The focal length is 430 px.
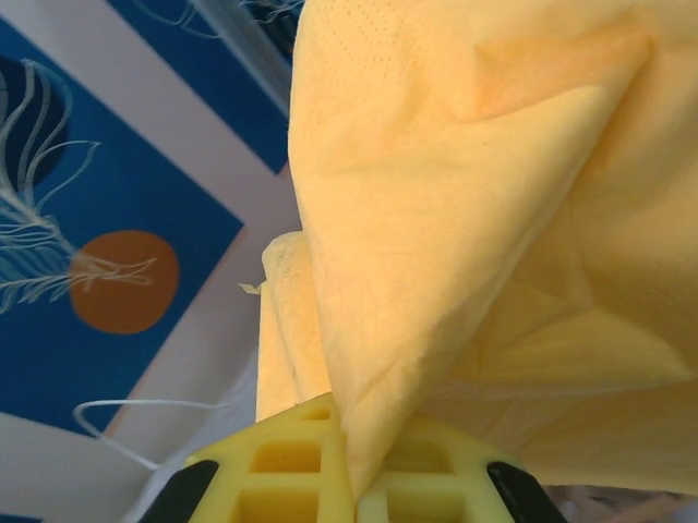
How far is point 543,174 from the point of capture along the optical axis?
2.55 inches

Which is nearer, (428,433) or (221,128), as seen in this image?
(428,433)

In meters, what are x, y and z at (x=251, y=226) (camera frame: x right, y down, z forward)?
(-0.174, -0.065, 0.784)

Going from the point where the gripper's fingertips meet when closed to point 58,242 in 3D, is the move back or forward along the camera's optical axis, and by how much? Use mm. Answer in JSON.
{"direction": "forward", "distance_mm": 478}

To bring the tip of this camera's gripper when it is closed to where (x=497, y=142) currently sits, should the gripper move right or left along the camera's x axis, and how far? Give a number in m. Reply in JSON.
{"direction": "right", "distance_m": 0.022}

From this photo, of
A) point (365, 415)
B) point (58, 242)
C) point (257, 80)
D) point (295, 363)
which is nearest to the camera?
point (365, 415)

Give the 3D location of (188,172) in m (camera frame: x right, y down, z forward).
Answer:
(-0.254, -0.143, 0.684)

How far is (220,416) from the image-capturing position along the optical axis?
0.730 m

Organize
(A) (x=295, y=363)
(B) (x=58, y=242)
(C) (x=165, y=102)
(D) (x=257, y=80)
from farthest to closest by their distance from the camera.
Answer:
(D) (x=257, y=80)
(C) (x=165, y=102)
(B) (x=58, y=242)
(A) (x=295, y=363)

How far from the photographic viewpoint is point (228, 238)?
0.755 metres

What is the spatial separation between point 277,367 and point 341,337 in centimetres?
6.3

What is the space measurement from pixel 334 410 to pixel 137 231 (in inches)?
25.55

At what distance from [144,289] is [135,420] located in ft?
0.711

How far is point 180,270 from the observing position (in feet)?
2.303

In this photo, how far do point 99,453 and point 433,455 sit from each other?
2.484 feet

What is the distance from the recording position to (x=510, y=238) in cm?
6.3

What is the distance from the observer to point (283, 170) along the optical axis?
0.813 metres

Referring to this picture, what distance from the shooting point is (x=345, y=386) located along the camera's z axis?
2.69 inches

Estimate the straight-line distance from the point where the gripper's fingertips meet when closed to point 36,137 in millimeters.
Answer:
622

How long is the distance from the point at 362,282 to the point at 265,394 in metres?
0.074

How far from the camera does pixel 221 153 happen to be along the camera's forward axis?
2.361ft

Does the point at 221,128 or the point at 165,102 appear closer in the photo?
the point at 165,102

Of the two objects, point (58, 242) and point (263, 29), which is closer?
point (58, 242)

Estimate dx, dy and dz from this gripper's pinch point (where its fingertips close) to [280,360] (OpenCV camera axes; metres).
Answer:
(-0.021, -0.005, 0.031)

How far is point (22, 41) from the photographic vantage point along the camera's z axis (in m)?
0.511

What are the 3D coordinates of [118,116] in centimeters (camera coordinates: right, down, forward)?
(-32.1, -20.5, 59.7)

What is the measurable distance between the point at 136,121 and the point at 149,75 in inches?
2.74
